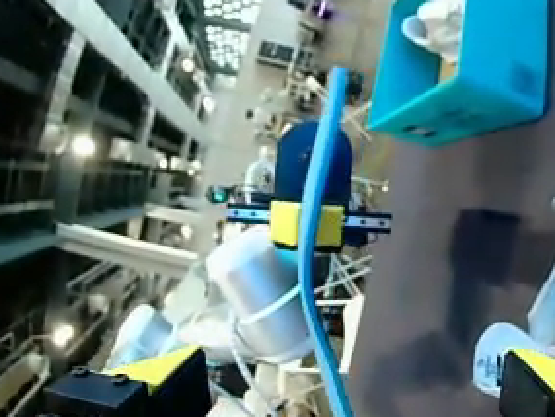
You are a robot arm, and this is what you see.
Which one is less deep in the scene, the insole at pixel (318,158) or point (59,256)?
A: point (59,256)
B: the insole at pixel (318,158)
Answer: B
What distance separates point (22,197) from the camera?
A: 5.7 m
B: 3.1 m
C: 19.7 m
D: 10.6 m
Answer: A
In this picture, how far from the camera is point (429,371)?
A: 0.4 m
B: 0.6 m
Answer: B
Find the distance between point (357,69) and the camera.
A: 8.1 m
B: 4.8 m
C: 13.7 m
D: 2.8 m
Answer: B
